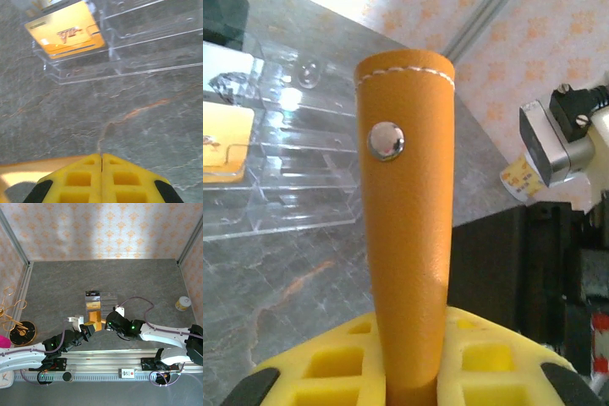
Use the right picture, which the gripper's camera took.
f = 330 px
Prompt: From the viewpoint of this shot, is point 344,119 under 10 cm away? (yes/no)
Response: no

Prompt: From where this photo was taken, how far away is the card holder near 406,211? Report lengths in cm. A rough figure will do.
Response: around 6 cm

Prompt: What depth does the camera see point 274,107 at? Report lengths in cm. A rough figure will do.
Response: around 25 cm

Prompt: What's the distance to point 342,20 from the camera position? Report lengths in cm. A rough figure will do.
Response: around 64 cm

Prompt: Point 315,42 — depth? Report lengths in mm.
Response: around 511 mm

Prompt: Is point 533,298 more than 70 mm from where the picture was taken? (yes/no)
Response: yes

